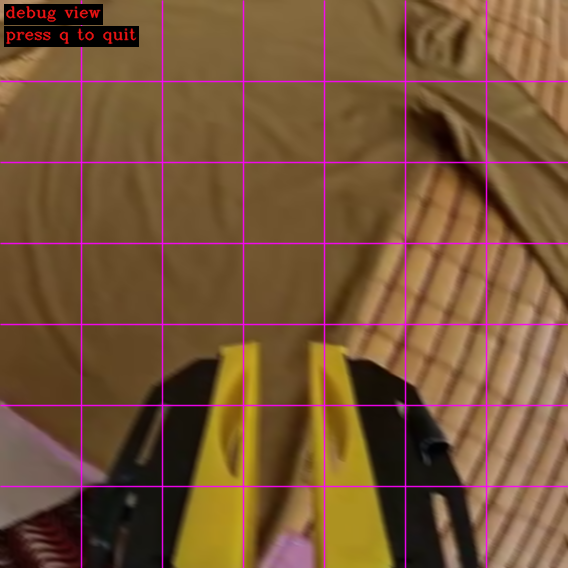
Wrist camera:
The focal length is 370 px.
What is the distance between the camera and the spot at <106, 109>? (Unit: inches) 14.4 inches
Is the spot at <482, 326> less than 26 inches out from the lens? yes
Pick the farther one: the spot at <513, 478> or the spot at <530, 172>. the spot at <530, 172>
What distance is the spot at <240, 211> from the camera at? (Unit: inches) 12.5 inches
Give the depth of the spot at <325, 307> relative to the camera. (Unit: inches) 11.5 inches
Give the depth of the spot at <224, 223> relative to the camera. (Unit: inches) 12.4 inches
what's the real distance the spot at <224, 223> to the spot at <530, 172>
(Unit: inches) 11.9 inches
